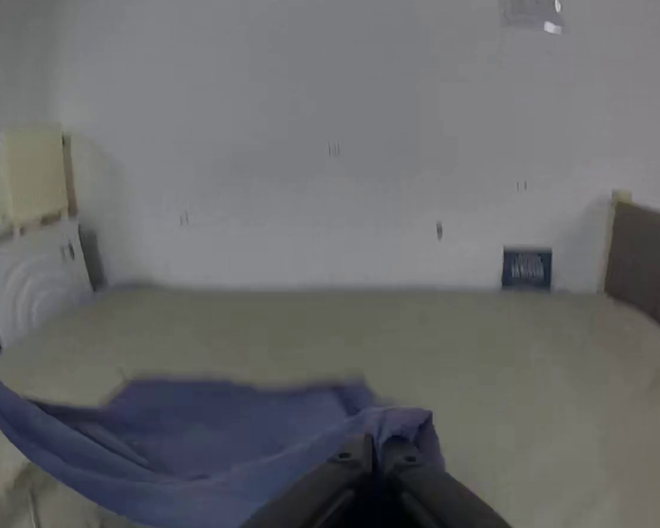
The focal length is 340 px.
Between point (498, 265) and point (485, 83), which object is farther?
point (498, 265)

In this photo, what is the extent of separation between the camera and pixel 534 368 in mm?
543

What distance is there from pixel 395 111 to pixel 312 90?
28.8 centimetres

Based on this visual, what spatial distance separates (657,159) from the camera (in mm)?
757

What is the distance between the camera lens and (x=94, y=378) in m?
0.648

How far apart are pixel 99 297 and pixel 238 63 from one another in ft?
3.615

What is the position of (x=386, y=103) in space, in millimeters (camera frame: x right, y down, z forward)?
(167, -517, 999)

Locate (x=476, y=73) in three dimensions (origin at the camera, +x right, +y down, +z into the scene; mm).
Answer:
(436, -616, 893)

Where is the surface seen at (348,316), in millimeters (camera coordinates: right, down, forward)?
(50, 141, 900)

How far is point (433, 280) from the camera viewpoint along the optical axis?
1112 mm

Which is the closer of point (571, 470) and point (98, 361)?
point (571, 470)

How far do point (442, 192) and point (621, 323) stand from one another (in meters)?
0.666

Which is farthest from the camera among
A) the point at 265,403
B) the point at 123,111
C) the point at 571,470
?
the point at 123,111

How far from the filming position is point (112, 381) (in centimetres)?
63.4

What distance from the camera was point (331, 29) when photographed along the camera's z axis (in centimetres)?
97.5

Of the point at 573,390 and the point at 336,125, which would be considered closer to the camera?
the point at 573,390

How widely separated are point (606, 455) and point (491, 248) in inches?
31.96

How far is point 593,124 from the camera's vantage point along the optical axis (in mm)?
816

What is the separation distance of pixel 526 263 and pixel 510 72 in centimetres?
64.2

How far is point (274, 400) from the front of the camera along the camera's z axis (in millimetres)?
533

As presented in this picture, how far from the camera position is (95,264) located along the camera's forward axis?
154.4cm

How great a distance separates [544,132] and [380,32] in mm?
619

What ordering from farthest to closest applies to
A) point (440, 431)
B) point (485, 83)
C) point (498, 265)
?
point (498, 265)
point (485, 83)
point (440, 431)
